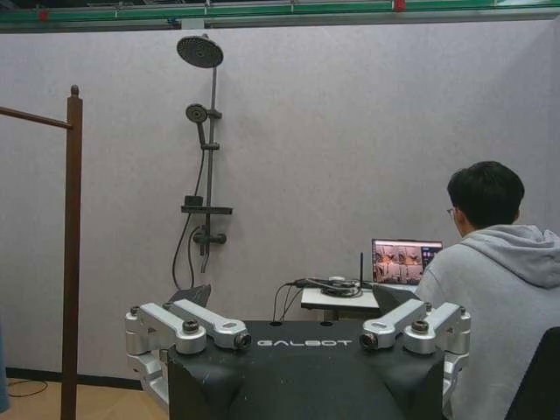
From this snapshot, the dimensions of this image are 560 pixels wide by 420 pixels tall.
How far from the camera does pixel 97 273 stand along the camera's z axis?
209.9 cm

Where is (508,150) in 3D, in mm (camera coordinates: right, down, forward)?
(1246, -331, 1827)

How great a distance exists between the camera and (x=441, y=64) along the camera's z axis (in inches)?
73.55

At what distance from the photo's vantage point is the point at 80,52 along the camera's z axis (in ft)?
6.95

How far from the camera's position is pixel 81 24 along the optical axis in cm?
370.2

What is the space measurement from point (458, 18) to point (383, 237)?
2.88m

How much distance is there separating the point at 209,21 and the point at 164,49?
1873mm

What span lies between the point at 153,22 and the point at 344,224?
10.528 ft

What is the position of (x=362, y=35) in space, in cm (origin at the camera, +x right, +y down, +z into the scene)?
(48.4, -99.8, 191.8)

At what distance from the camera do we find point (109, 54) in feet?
6.87

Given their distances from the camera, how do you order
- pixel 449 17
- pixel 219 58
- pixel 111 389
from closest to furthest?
pixel 219 58
pixel 111 389
pixel 449 17

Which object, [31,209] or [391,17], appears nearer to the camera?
[31,209]

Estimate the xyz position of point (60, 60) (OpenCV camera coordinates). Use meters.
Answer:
(-1.357, -0.955, 2.134)

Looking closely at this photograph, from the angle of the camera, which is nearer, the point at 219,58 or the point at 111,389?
the point at 219,58

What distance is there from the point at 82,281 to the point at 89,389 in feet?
2.15

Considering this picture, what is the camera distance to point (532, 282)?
82.3 centimetres

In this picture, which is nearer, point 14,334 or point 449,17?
point 14,334

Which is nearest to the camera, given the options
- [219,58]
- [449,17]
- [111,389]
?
[219,58]

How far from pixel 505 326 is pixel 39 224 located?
96.52 inches

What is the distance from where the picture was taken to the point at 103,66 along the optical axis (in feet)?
6.89

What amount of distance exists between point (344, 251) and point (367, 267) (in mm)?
152

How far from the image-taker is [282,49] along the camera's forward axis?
6.468 feet

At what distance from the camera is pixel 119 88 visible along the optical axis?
6.847 ft
